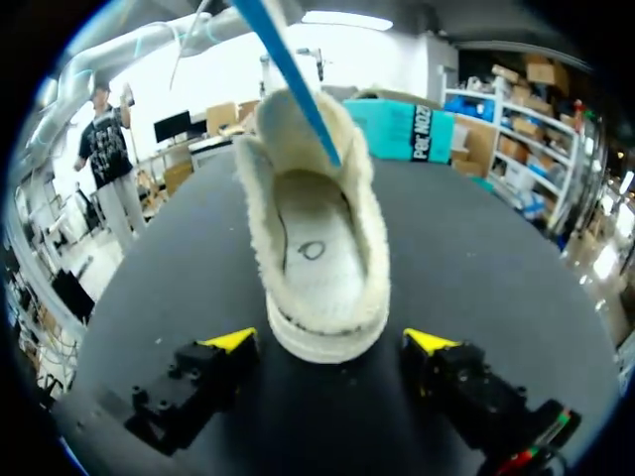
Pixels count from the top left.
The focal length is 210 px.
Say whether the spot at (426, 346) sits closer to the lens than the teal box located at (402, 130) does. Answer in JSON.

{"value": true}

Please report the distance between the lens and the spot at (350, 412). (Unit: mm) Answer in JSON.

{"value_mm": 89}

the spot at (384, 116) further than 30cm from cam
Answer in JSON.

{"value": true}

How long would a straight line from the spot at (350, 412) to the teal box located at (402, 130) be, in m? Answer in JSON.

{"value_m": 0.503}

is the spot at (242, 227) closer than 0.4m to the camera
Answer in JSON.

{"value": true}

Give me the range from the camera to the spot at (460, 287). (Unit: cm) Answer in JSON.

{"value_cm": 15.5}

